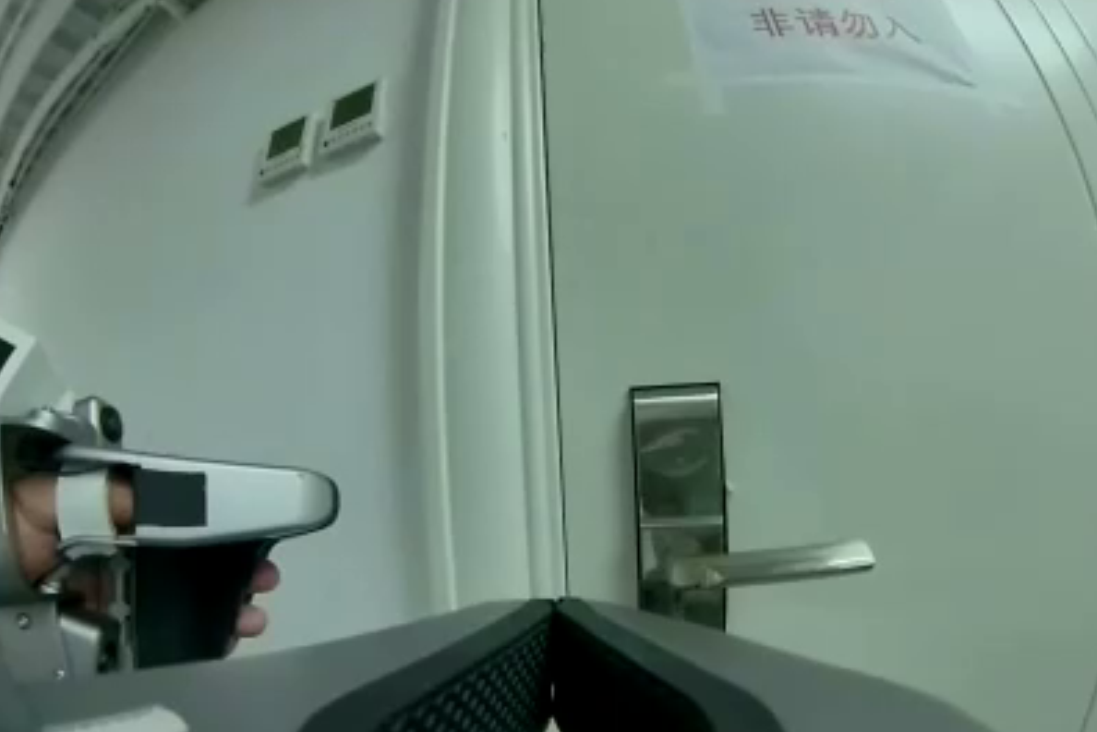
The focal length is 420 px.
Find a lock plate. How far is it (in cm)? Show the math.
Pixel: (677, 458)
Edge pixels: (636, 509), (727, 505)
Size in the image = √((727 - 636)² + (509 - 505)²) = 91 px
Real size ≈ 6.9 cm
Distance = focal length · real size / size in the image = 420 · 6.9 / 91 = 31.8 cm
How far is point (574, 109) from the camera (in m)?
0.345
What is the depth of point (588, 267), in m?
0.336
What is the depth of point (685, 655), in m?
0.074
